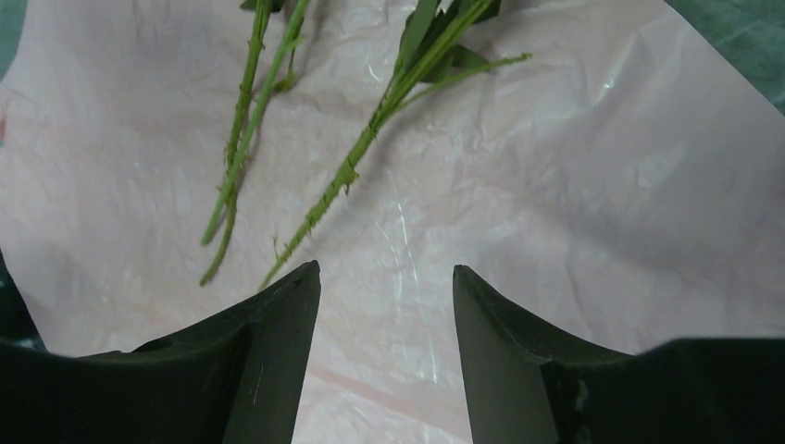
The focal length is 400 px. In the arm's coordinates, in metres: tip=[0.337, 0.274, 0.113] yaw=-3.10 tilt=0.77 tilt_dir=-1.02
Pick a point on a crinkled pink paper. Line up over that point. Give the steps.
Crinkled pink paper: pixel (579, 176)
Where the gripper would land: (463, 220)
Error right in the picture ≈ 0.060 m
Error up in the picture ≈ 0.029 m
Picture right, in the arm's axes = (cos(yaw), sin(yaw)) = (cos(-3.10), sin(-3.10)) = (-0.999, -0.042)
Picture up, in the arm's axes = (-sin(yaw), cos(yaw)) = (0.042, -0.999)
Move = error right * picture right + error up * picture up = 0.060 * (-0.999, -0.042) + 0.029 * (0.042, -0.999) = (-0.059, -0.031) m
New position = tip + move = (0.337, 0.274) + (-0.059, -0.031) = (0.278, 0.243) m
Length of the move = sqrt((-0.059)^2 + (-0.031)^2) = 0.067 m
Lined up to begin with (within 0.02 m)? 0.067 >= 0.02, so no
